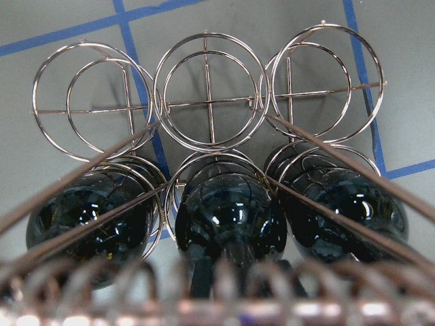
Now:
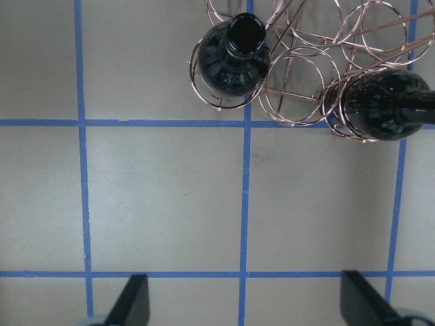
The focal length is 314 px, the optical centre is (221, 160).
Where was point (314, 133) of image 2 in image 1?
hidden
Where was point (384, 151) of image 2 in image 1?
hidden
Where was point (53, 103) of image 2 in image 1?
out of view
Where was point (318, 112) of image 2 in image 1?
hidden
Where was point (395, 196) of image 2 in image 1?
hidden
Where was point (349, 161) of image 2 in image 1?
hidden
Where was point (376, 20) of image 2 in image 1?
[309, 56]
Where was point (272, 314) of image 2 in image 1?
out of view
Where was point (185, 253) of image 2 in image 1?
out of view
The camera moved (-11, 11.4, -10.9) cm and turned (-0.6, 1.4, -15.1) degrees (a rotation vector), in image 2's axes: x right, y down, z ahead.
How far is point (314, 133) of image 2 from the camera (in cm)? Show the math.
Same point in image 1: hidden, so can't triangulate
Depth by eye: about 47.0 cm
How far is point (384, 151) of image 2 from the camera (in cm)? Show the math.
Same point in image 1: hidden, so can't triangulate
Depth by eye: about 47.6 cm
